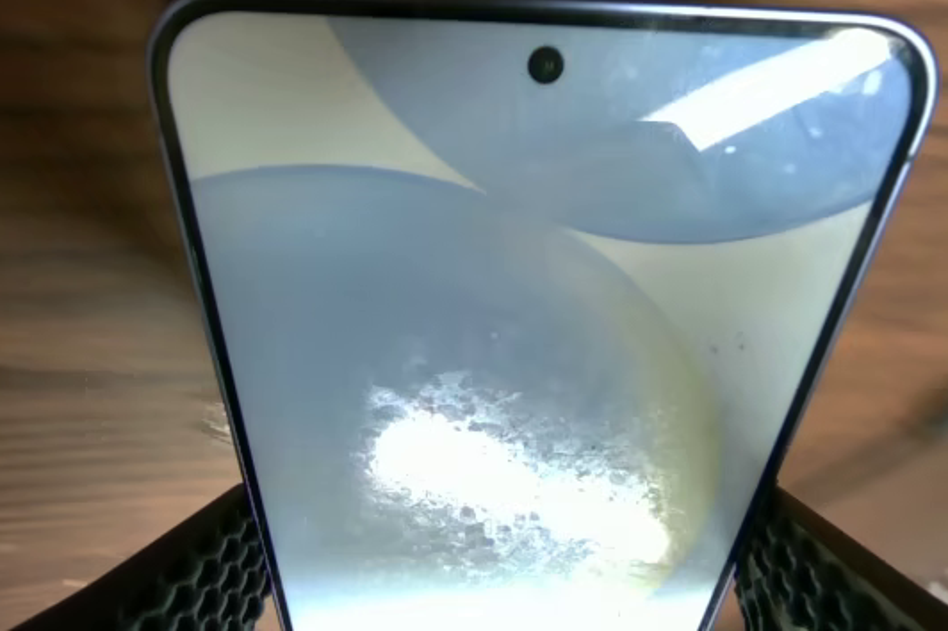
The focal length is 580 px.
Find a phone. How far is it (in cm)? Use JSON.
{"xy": [535, 202], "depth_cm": 6.2}
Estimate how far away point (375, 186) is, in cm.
6.0
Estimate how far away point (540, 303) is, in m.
0.067
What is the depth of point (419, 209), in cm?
6.2
